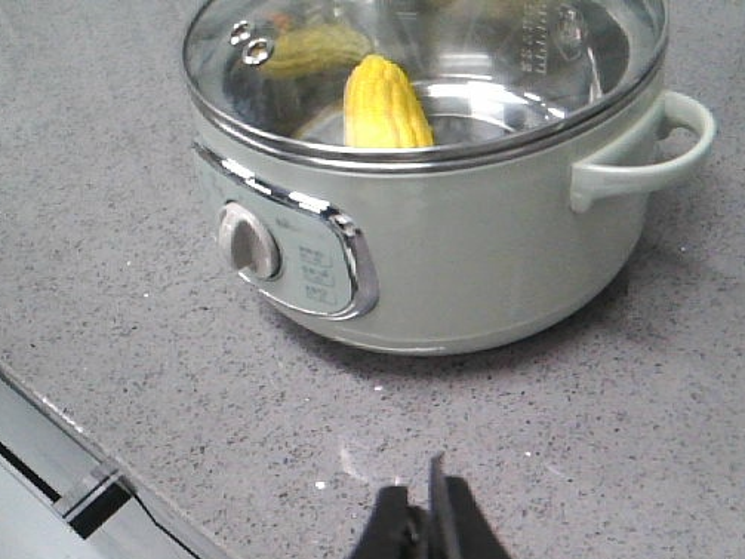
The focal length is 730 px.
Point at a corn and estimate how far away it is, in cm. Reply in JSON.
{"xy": [382, 104], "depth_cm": 40.4}
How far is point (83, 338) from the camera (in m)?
0.433
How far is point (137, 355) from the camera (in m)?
0.422
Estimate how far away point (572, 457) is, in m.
0.352
